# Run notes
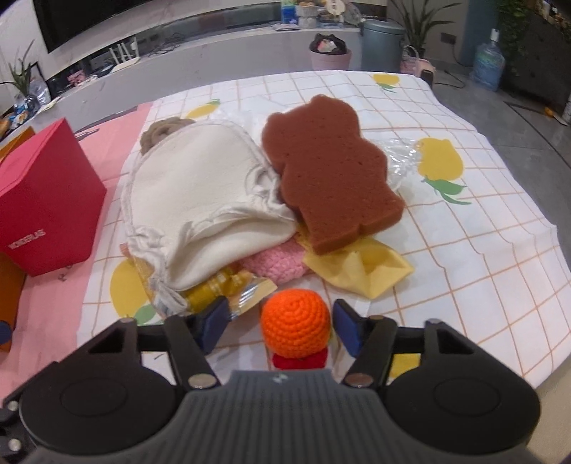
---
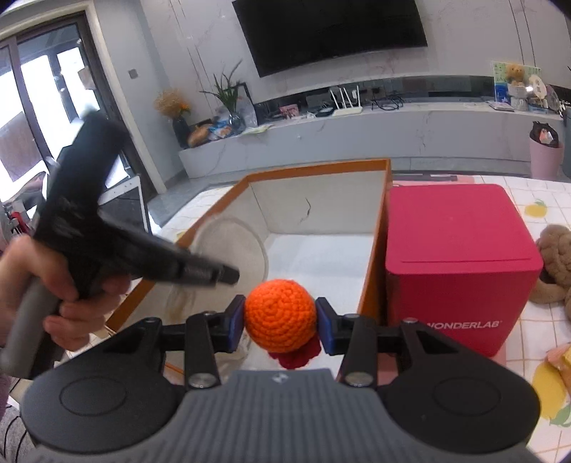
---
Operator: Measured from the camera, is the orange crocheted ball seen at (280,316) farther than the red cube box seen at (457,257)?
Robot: no
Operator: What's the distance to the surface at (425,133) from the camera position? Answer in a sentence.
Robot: From the viewpoint of this photo, the surface at (425,133) is 1308 mm away.
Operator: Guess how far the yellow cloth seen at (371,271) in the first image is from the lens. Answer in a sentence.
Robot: From where the picture was taken, the yellow cloth seen at (371,271) in the first image is about 180 mm away.
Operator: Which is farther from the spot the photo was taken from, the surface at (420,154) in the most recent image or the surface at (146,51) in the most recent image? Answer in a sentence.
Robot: Seen from the camera, of the surface at (420,154) in the most recent image and the surface at (146,51) in the most recent image the further one is the surface at (146,51) in the most recent image.
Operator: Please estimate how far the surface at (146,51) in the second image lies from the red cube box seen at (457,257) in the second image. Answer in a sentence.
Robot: The distance separating the surface at (146,51) in the second image and the red cube box seen at (457,257) in the second image is roughly 2937 mm.
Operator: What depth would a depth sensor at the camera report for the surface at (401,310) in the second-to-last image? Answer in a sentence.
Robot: The surface at (401,310) in the second-to-last image lies at roughly 178 mm from the camera.
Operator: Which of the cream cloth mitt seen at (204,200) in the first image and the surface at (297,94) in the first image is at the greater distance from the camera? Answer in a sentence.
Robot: Between the cream cloth mitt seen at (204,200) in the first image and the surface at (297,94) in the first image, the greater distance from the camera belongs to the surface at (297,94) in the first image.
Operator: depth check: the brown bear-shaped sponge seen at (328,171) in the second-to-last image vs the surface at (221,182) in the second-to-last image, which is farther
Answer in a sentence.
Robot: Of the brown bear-shaped sponge seen at (328,171) in the second-to-last image and the surface at (221,182) in the second-to-last image, the camera is farther from the surface at (221,182) in the second-to-last image.
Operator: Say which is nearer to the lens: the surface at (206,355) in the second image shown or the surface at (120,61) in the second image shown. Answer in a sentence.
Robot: Of the surface at (206,355) in the second image shown and the surface at (120,61) in the second image shown, the camera is closer to the surface at (206,355) in the second image shown.
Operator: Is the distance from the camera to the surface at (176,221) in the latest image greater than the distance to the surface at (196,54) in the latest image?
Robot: no
